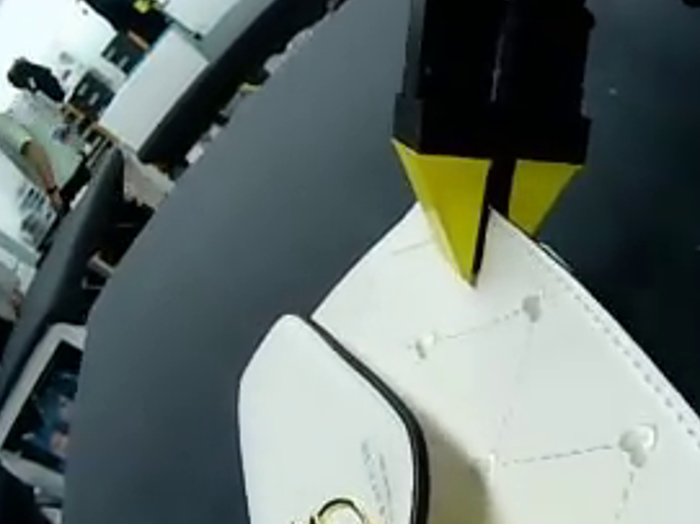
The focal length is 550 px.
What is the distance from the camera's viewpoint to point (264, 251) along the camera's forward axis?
1.315 feet

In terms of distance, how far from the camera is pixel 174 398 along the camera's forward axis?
381 millimetres

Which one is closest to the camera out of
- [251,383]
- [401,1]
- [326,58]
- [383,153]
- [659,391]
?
[659,391]

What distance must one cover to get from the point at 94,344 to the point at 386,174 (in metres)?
0.51

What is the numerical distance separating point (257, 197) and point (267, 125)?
0.15 meters

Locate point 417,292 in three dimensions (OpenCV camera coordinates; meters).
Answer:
(0.021, 0.010, 0.172)

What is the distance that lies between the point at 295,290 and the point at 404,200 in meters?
0.09

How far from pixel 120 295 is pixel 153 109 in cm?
94.4

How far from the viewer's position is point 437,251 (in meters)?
0.17

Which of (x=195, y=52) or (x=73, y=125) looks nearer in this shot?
(x=195, y=52)

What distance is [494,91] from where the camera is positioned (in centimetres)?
14.1

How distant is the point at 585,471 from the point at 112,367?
542 millimetres

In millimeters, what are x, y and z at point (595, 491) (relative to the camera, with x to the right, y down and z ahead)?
(49, 45, 95)

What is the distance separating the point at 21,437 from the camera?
1481 mm

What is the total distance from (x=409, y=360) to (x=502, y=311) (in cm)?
3.5

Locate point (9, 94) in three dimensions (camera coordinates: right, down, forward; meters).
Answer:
(-3.499, -1.842, 4.651)

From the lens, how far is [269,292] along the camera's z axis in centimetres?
35.8

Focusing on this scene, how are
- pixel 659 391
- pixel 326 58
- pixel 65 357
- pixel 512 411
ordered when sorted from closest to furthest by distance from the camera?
pixel 659 391 → pixel 512 411 → pixel 326 58 → pixel 65 357

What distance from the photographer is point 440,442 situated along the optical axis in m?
0.14

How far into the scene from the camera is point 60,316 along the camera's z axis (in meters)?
1.31

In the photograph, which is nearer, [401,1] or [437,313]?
[437,313]

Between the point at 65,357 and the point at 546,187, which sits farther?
the point at 65,357

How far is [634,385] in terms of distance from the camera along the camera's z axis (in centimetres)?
10.0
